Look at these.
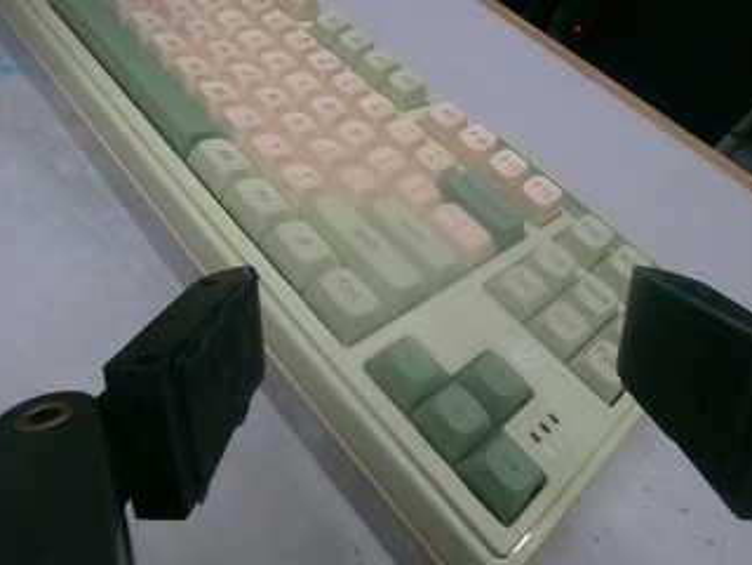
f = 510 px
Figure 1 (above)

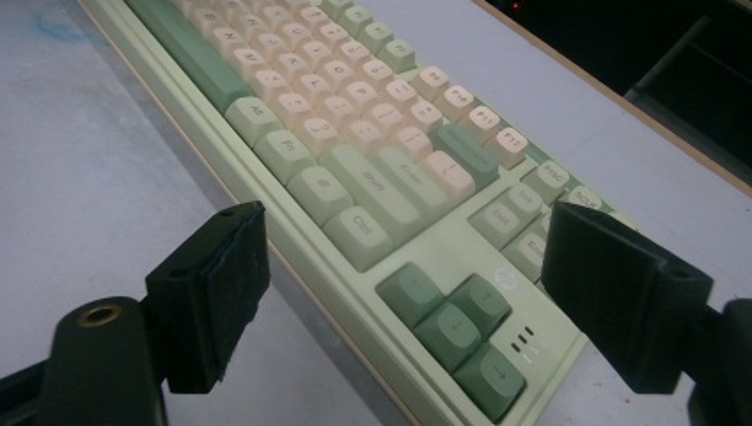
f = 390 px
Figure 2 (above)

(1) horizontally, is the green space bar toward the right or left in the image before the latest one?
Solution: Left
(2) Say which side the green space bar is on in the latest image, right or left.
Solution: Left
